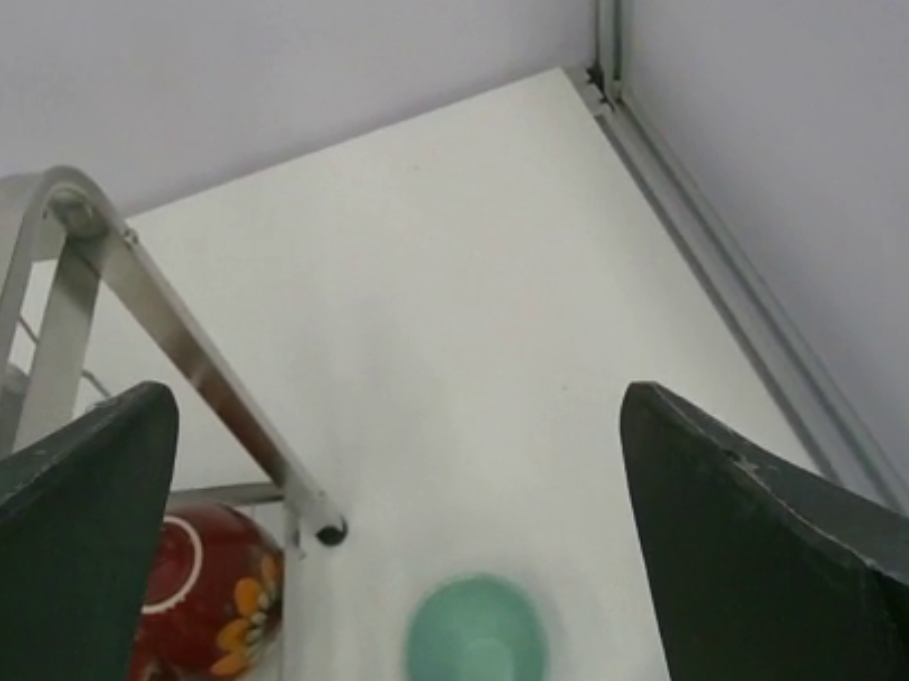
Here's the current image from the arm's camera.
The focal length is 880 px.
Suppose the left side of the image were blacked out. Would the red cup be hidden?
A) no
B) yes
B) yes
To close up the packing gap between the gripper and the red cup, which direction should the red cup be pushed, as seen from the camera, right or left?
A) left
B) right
B) right
